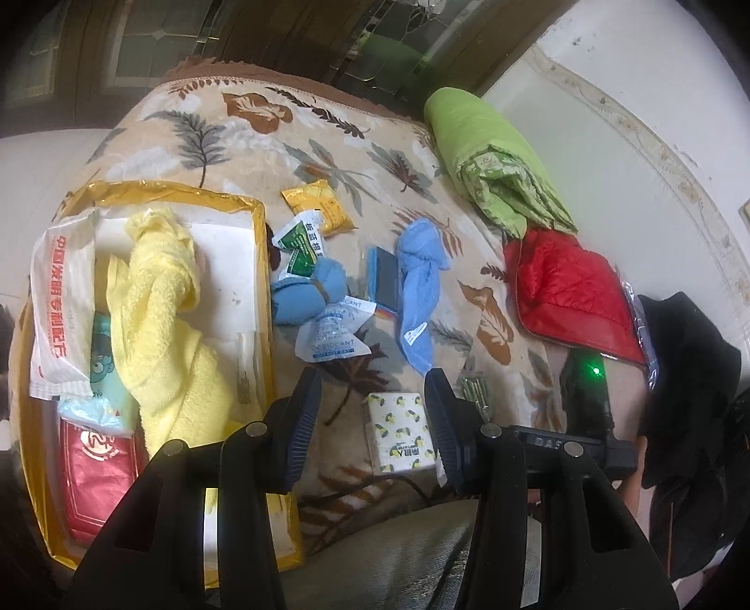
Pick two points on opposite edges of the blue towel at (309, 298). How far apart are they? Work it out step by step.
Real size ≈ 3.4 cm
Opposite edges: (298, 277), (318, 313)
Size in pixels = √((318 - 298)² + (313 - 277)²) = 41 px
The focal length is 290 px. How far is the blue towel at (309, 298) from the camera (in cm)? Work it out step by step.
Distance from the camera = focal length · real size / size in pixels = 290 · 3.4 / 41 = 24.0 cm
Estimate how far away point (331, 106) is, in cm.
48.6
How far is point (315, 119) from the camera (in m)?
0.42
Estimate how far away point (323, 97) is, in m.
0.49
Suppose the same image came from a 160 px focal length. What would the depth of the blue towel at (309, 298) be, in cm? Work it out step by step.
Distance from the camera = focal length · real size / size in pixels = 160 · 3.4 / 41 = 13.3 cm
